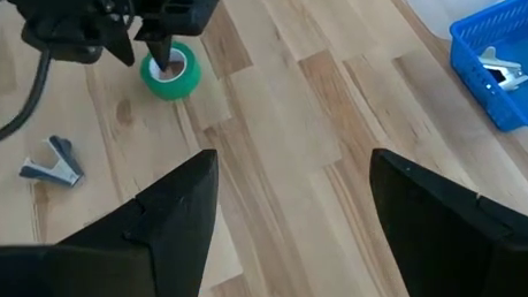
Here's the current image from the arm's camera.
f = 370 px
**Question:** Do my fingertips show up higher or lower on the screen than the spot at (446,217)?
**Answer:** higher

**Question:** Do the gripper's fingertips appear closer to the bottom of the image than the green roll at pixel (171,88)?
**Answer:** yes

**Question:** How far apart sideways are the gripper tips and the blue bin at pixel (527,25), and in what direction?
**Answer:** 26.9 centimetres right

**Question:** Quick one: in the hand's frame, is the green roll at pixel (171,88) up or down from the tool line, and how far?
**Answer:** 7.3 centimetres down

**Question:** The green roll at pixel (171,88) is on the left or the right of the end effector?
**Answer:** left

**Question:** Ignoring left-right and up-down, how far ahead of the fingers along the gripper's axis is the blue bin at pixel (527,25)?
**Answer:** about 30.0 centimetres

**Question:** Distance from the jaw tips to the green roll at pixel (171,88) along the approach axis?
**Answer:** about 28.3 centimetres

